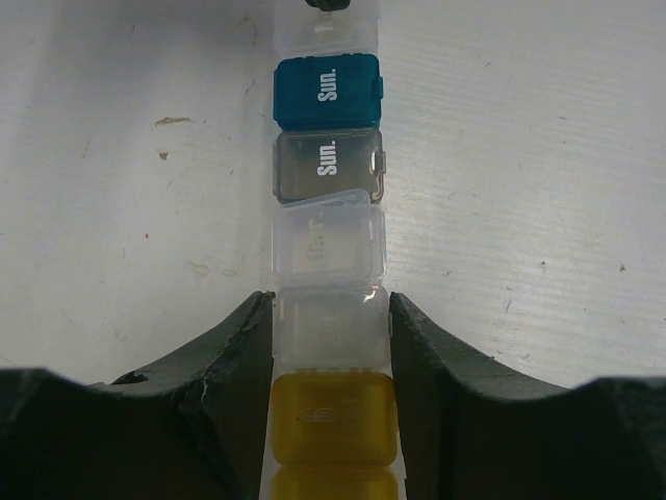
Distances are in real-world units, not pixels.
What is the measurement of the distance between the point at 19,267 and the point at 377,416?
6.38 inches

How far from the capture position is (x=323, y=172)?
0.14 meters

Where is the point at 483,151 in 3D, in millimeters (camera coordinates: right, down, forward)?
(61, -41, 164)

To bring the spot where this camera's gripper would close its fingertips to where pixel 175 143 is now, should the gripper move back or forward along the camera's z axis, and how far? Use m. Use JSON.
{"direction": "forward", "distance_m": 0.027}

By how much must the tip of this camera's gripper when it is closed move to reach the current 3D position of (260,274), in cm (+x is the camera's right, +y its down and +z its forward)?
(-2.9, -1.0, 1.5)

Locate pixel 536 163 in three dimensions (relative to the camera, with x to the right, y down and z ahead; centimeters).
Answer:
(8.1, -3.6, 16.2)

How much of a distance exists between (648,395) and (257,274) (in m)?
0.14

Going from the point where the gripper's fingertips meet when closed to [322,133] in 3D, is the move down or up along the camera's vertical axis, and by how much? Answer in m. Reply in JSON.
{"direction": "up", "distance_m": 0.061}

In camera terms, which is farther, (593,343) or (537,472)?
(593,343)

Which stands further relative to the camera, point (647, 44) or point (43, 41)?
point (43, 41)

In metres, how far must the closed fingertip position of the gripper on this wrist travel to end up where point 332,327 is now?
0.01

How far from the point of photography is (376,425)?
12.7 centimetres

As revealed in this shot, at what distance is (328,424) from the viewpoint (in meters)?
0.13

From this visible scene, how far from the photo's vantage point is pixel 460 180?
16.3 centimetres

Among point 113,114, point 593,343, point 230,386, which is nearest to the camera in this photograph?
point 230,386

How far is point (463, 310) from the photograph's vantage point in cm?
15.6

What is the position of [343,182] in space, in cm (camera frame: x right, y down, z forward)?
(0.4, -2.5, 14.3)

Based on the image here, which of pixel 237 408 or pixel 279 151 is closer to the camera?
pixel 237 408

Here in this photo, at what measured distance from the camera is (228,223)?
0.17 metres

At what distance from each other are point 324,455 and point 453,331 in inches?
2.56

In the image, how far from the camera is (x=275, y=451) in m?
0.13

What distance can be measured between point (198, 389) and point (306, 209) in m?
0.09

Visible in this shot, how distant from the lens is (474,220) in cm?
16.1

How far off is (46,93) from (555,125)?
0.733ft

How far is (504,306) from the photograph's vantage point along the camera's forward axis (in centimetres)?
15.5

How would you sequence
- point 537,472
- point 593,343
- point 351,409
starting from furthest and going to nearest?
point 593,343 → point 351,409 → point 537,472

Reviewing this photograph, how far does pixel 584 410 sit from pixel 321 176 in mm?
117
